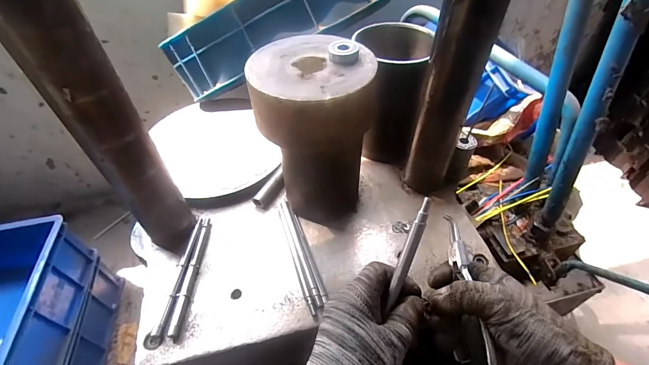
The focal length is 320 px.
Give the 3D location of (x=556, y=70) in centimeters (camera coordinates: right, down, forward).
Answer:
(31.3, -15.1, 43.7)

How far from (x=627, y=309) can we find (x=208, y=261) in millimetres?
1027

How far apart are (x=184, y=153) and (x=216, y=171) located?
0.233ft

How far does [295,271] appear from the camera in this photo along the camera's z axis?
0.43 m

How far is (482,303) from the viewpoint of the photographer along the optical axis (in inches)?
10.88

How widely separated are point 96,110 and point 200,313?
25.6 cm

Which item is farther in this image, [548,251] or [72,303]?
[72,303]

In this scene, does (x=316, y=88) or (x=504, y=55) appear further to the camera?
(x=504, y=55)

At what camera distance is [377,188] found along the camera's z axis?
0.52 m

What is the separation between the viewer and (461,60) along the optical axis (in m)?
0.36

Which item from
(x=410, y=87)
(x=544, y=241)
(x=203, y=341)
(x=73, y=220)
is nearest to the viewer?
(x=203, y=341)

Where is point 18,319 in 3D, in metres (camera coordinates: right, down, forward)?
(-0.523, 0.234, 0.553)

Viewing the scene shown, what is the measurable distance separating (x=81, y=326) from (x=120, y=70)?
0.63m

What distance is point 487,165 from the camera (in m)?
0.67

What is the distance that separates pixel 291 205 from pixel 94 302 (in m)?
0.61

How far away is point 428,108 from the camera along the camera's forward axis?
0.42m

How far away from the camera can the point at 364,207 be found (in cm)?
49.9

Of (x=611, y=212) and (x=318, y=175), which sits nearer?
(x=318, y=175)

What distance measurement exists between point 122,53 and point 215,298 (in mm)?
753

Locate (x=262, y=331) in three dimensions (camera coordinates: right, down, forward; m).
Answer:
(-0.073, 0.175, 0.380)

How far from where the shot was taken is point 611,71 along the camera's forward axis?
374 millimetres

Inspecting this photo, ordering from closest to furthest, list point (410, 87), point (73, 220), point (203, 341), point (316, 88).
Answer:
point (316, 88), point (203, 341), point (410, 87), point (73, 220)

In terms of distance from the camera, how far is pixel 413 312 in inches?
11.47
